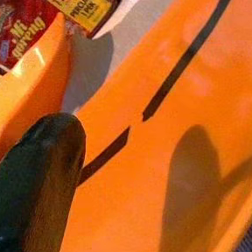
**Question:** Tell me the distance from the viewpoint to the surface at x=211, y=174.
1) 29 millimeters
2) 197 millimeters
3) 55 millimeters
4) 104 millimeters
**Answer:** 4) 104 millimeters

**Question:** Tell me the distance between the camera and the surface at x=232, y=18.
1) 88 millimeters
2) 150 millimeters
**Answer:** 2) 150 millimeters

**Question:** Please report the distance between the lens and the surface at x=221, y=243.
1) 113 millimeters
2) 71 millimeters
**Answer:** 2) 71 millimeters

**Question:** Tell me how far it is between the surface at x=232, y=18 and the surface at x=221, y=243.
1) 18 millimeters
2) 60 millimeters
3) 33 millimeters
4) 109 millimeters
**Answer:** 4) 109 millimeters

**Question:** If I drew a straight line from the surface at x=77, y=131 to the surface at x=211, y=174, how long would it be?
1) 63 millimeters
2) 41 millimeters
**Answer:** 2) 41 millimeters

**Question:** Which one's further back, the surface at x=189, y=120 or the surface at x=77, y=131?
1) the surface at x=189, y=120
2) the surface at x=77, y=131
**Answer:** 1) the surface at x=189, y=120

